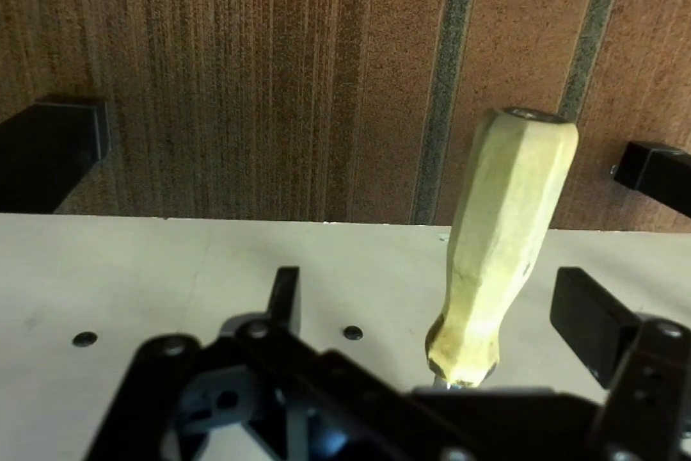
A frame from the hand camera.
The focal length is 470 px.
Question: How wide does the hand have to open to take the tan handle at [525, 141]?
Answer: 3 cm.

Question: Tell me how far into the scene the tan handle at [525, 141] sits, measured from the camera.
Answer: 16 cm.

